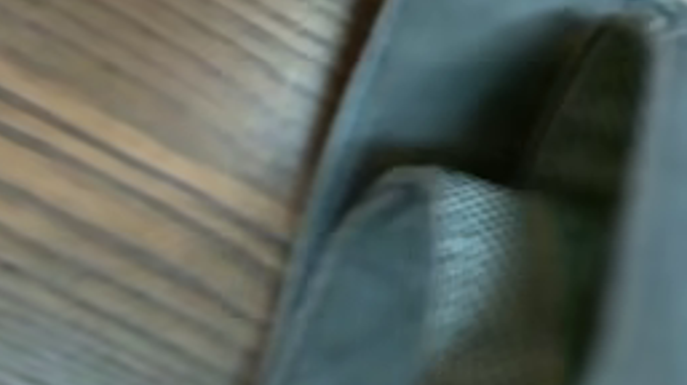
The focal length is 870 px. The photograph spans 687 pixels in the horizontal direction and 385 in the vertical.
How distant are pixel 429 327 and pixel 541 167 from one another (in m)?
0.038

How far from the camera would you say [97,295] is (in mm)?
164

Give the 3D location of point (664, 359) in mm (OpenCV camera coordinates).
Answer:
(64, 33, 168)

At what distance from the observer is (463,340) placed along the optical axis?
16.3cm

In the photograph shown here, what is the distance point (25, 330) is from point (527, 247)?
0.095 m

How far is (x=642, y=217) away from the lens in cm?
15.7

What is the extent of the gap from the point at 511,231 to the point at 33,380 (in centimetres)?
9.4

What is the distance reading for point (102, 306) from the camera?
165 mm

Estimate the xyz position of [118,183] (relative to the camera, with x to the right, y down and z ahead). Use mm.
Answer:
(-41, -2, 161)

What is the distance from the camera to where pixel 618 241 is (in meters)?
0.157

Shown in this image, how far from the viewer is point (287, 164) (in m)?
0.164

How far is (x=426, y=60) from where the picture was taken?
0.163 metres

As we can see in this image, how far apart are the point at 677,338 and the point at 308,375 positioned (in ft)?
0.239

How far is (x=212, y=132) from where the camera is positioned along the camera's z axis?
0.162 m

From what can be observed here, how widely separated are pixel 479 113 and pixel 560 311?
4.1 cm

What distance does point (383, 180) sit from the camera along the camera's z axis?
0.533ft

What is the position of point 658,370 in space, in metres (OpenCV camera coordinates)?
(0.063, 0.035, 0.168)
